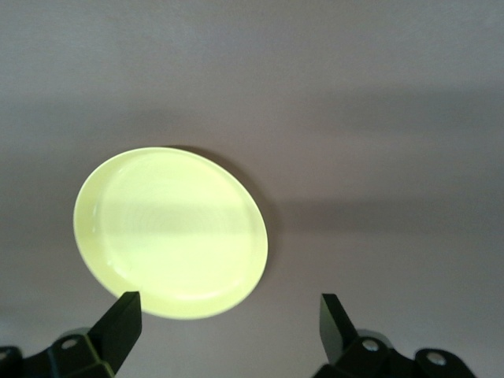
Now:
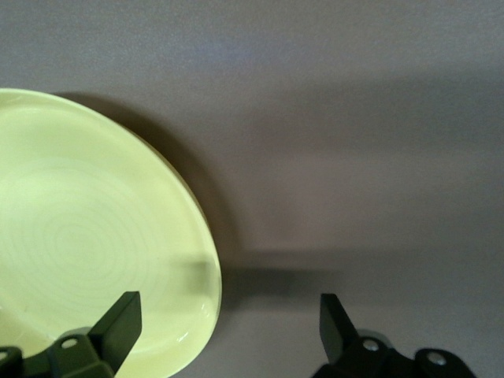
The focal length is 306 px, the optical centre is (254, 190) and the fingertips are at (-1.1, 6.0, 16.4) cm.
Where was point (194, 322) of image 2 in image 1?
[247, 269]
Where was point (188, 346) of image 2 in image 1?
[243, 284]
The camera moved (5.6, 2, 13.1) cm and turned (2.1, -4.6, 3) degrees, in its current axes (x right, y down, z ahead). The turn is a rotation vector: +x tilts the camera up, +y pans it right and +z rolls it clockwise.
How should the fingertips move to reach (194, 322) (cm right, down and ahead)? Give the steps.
Same point in image 1: (247, 269)
Lens distortion: small
With the camera's turn undone = (247, 269) rotated by (-2.1, 4.6, -3) degrees = (276, 281)
Parallax in x = 276 − 194 = 82 px
Pixels from centre = 276 − 254 = 22 px
Depth = (focal length × move right − pixels from centre × move ahead) ÷ parallax = (306 × 5.6 − 22 × 13.1) ÷ 82 = (1713.6 − 288.2) ÷ 82 = 1425.4 ÷ 82 = 17.4 cm
Right of the camera = (x − centre x) × depth ÷ focal length = (194 − 254) × 17.4 ÷ 306 = -3.4 cm
Down from the camera = (y − centre y) × depth ÷ focal length = (322 − 190) × 17.4 ÷ 306 = 7.5 cm
Offset = (right, down, depth) − fingertips = (-3.4, 7.5, 17.4) − (-1.1, 6.0, 16.4) = (-2.3, 1.5, 1.0) cm
Between the fingers? maybe
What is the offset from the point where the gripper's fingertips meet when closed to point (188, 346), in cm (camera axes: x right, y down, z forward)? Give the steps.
Same point in image 1: (243, 284)
Lens distortion: small
With the camera's turn undone = (243, 284) rotated by (-2.1, 4.6, -3) degrees = (273, 296)
Parallax in x = 273 − 188 = 85 px
Pixels from centre = 273 − 254 = 19 px
Depth = (focal length × move right − pixels from centre × move ahead) ÷ parallax = (306 × 5.6 − 19 × 13.1) ÷ 85 = (1713.6 − 248.9) ÷ 85 = 1464.7 ÷ 85 = 17.2 cm
Right of the camera = (x − centre x) × depth ÷ focal length = (188 − 254) × 17.2 ÷ 306 = -3.7 cm
Down from the camera = (y − centre y) × depth ÷ focal length = (346 − 190) × 17.2 ÷ 306 = 8.8 cm
Offset = (right, down, depth) − fingertips = (-3.7, 8.8, 17.2) − (-1.1, 6.0, 16.4) = (-2.6, 2.8, 0.8) cm
Between the fingers? no
